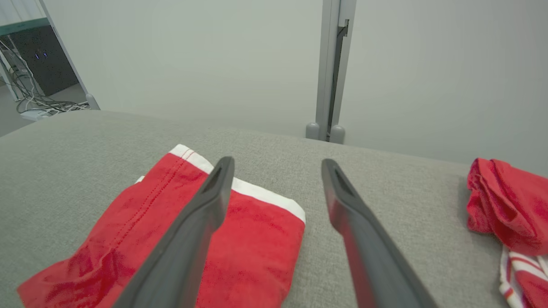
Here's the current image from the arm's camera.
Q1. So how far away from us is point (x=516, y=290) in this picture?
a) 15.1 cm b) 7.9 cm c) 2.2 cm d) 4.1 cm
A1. a

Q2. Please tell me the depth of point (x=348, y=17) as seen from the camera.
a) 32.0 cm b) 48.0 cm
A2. b

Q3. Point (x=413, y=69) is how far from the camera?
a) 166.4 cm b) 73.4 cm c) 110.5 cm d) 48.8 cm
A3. d

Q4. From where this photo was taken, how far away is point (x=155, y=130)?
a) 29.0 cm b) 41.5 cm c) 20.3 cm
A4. b

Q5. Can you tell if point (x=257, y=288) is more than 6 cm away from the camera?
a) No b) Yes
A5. b

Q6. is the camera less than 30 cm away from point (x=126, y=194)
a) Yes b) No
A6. a

